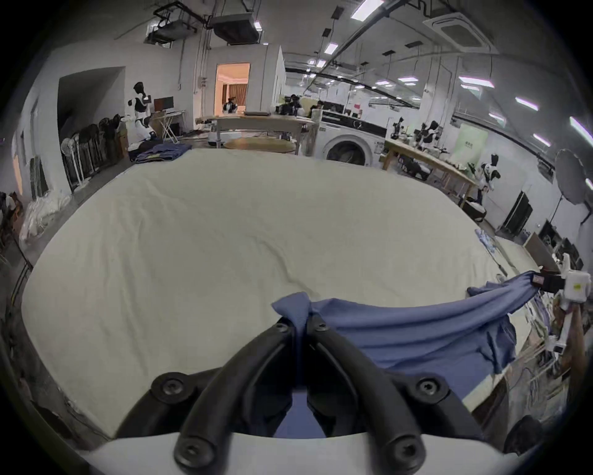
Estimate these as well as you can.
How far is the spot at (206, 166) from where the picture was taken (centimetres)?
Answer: I'd say 60.7 centimetres.
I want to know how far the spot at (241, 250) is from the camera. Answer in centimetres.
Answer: Estimated at 30.7 centimetres.
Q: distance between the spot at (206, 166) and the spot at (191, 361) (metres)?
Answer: About 0.670 metres, straight-line.
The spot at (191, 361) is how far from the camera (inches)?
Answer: Looks like 6.1 inches.
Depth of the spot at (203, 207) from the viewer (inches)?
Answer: Approximately 15.3 inches.
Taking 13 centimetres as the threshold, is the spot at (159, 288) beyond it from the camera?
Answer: Yes
